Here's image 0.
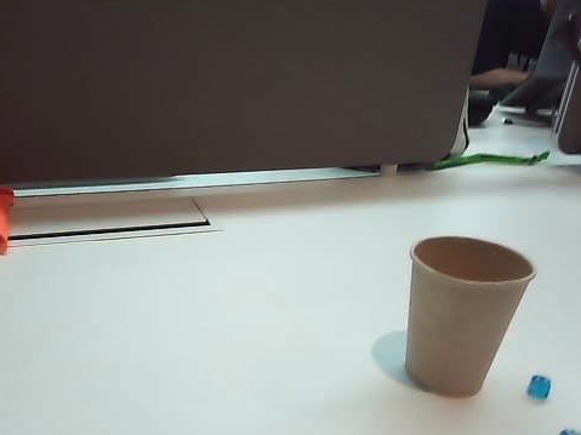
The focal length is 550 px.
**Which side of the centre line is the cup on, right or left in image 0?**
Right

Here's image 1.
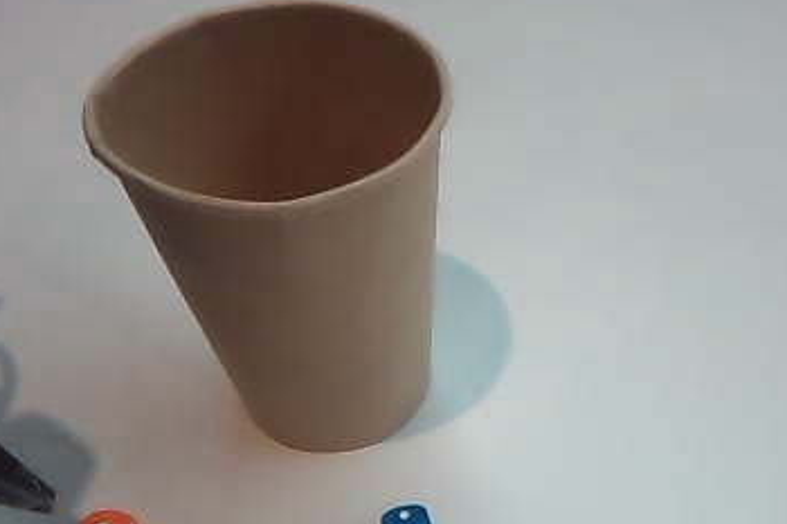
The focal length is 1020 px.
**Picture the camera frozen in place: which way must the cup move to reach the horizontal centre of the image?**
Right

